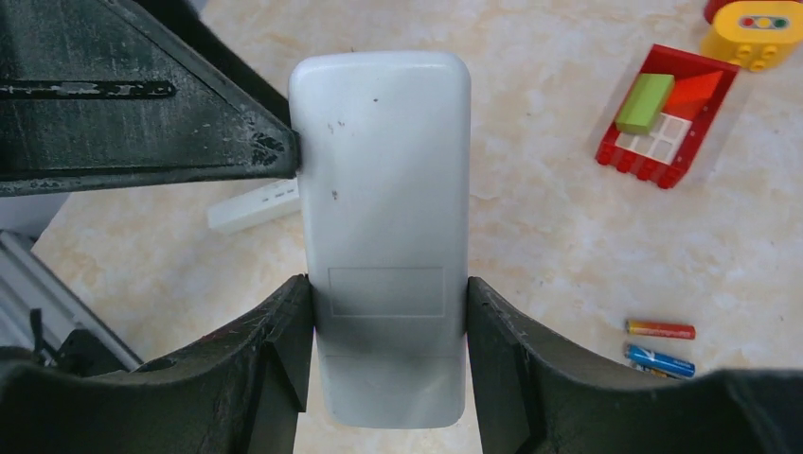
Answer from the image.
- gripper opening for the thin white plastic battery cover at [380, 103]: 50 millimeters
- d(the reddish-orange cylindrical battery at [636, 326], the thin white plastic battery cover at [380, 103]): 277 millimeters
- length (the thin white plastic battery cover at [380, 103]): 126 millimeters
